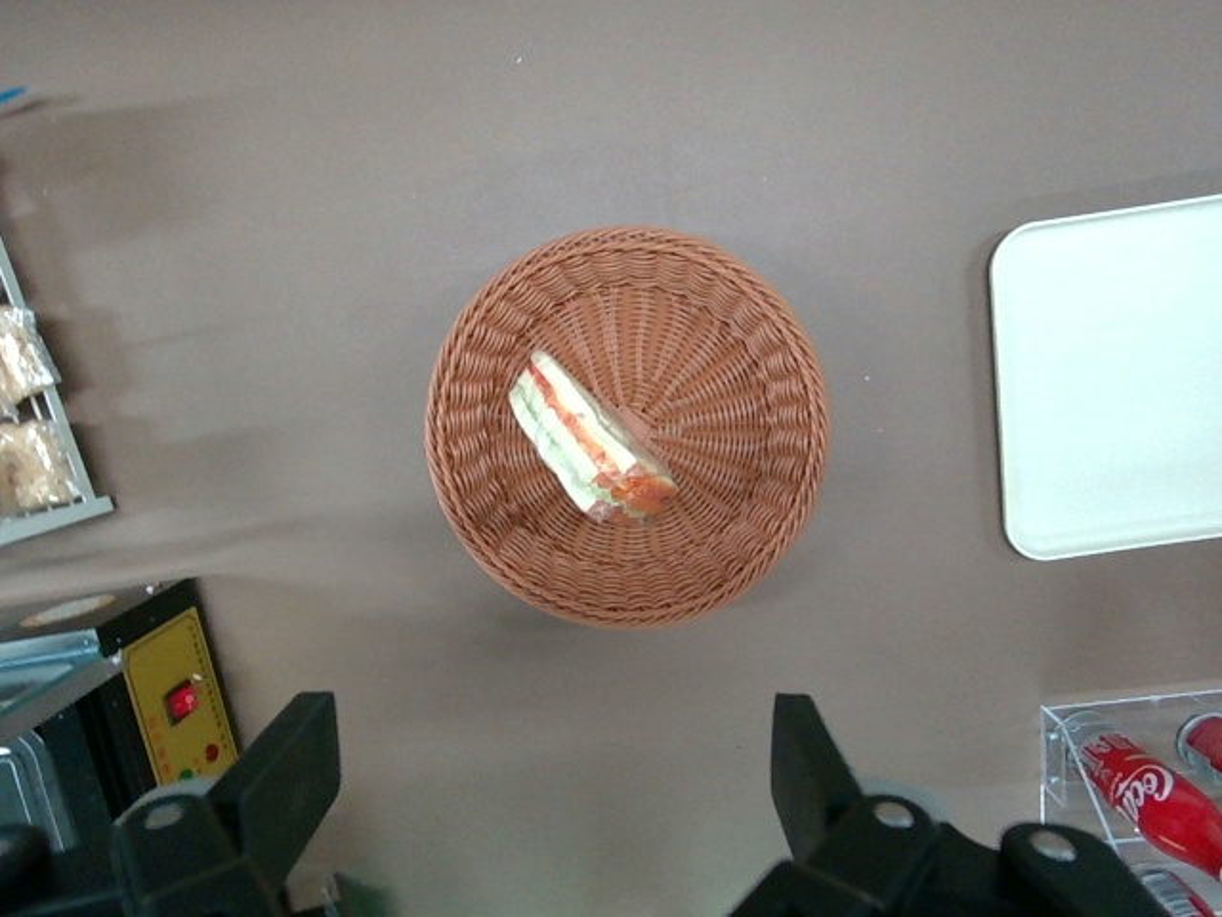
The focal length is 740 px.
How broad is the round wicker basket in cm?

Close to 28.9cm.

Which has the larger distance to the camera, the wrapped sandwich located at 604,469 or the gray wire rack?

The gray wire rack is the farther one.

